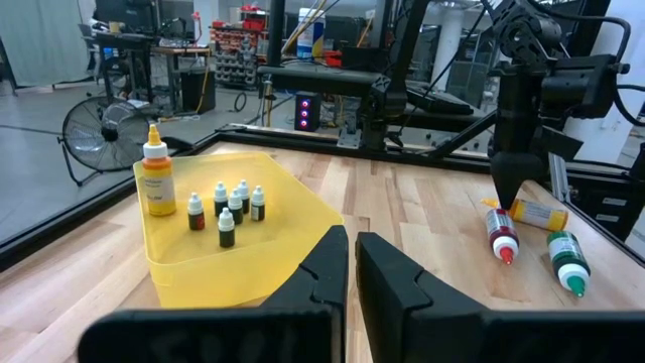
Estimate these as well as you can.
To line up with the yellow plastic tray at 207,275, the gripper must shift left.
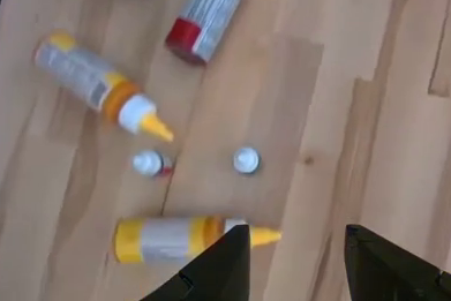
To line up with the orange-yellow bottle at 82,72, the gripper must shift left.
